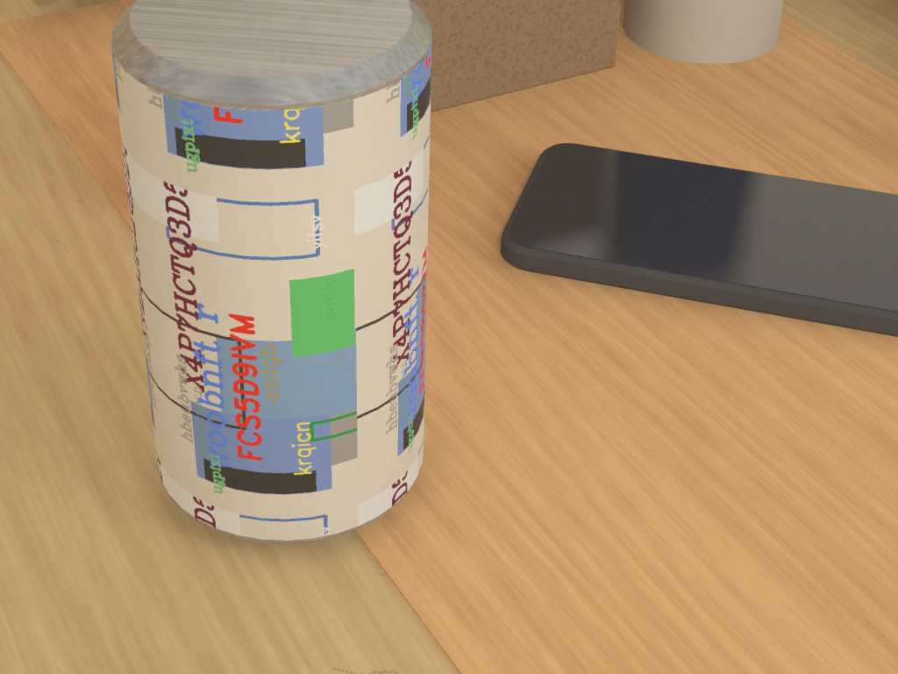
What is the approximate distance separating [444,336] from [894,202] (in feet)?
0.508

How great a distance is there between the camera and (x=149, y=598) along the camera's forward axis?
35.8 cm

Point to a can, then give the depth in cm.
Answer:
(280, 254), 32.0 cm

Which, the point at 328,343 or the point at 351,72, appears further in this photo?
the point at 328,343

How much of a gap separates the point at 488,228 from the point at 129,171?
0.177 metres

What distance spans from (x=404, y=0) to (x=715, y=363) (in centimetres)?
15.4

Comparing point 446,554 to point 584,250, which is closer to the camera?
point 446,554

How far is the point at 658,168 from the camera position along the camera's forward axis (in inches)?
19.88

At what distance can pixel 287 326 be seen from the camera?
330 mm

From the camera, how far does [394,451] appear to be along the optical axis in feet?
1.204

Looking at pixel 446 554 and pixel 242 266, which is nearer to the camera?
pixel 242 266

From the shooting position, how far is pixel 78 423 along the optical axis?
1.339ft

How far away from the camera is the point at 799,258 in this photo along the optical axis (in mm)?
464

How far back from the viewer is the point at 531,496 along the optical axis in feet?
1.274

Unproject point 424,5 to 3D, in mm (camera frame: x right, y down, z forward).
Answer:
(-8, -110, 523)

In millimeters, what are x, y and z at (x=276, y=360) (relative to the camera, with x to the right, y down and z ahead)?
(-37, 5, 335)

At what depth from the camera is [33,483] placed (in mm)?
389

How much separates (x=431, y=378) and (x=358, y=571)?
2.95 inches
